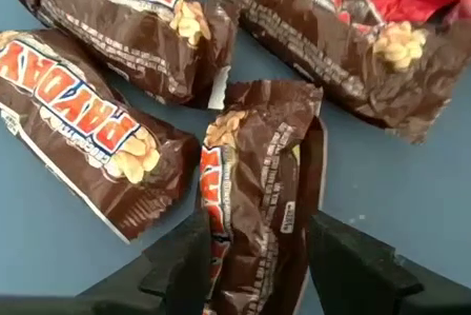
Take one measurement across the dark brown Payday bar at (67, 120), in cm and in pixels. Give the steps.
True size: about 3.0 cm
Edge pixels: (36, 154), (104, 82)
Size in pixels = sqrt((104 - 36)^2 + (154 - 82)^2) = 99 px
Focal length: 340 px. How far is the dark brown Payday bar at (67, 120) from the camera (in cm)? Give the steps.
Depth = focal length * true size / size in pixels = 340 * 3.0 / 99 = 10.3 cm
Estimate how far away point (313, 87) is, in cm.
10.4
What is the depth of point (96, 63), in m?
0.115
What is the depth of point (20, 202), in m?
0.121
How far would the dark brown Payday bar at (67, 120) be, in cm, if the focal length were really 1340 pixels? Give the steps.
Depth = focal length * true size / size in pixels = 1340 * 3.0 / 99 = 40.6 cm
